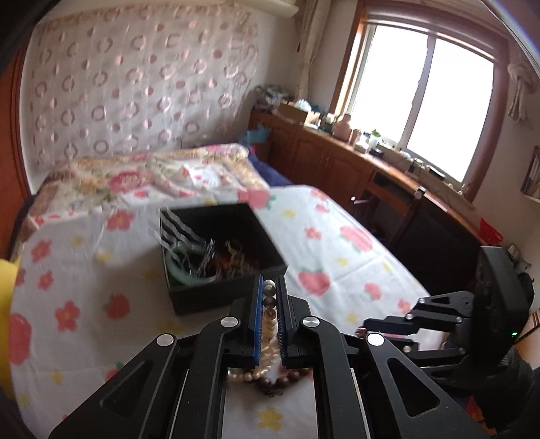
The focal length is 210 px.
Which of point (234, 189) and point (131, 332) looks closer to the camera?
point (131, 332)

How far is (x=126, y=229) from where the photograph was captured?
0.275 m

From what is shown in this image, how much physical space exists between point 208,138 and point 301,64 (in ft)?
4.147

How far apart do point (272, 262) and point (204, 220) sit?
11.3 cm

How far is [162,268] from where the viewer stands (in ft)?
0.798

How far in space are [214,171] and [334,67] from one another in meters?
1.639

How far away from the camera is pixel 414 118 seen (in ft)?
3.892

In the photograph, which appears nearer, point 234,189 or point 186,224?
point 186,224

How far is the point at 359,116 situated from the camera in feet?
5.369

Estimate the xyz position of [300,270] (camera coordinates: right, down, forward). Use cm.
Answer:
(4.6, 6.0, 30.1)

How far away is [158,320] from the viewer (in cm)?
18.9

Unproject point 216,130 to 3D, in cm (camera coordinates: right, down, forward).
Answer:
(-54.8, -102.3, 192.1)

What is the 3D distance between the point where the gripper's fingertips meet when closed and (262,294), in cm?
2.5

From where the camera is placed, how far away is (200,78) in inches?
57.98

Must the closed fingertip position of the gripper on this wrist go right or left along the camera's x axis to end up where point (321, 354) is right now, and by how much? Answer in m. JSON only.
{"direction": "right", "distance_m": 0.018}

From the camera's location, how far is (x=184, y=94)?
1508 millimetres

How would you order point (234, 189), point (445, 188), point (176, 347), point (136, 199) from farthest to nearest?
1. point (445, 188)
2. point (234, 189)
3. point (136, 199)
4. point (176, 347)

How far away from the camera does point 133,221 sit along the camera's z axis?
0.292 metres

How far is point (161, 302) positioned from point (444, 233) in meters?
0.852

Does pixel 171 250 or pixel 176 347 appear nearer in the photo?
pixel 176 347

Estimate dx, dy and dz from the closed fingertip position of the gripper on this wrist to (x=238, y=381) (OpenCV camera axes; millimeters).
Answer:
(-29, 110, 29)

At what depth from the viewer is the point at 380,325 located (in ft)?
0.553

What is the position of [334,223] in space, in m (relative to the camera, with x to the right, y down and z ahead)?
(0.137, -0.013, 0.423)

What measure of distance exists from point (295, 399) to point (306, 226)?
0.978 feet

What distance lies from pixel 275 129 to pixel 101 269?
1925mm

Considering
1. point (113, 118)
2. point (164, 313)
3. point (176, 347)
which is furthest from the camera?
point (113, 118)

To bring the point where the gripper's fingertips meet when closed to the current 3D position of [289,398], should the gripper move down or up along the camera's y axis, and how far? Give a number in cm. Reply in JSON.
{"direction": "down", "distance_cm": 13.4}
